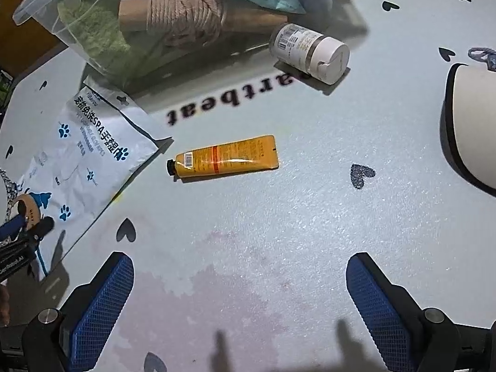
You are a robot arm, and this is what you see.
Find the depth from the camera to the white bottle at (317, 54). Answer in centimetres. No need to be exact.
roughly 27 centimetres
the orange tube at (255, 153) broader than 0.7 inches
yes
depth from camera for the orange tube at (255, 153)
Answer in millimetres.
roughly 282 millimetres
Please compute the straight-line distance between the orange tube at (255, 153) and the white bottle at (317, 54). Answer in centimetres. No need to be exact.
roughly 12 centimetres
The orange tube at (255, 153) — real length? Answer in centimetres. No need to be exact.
roughly 11 centimetres
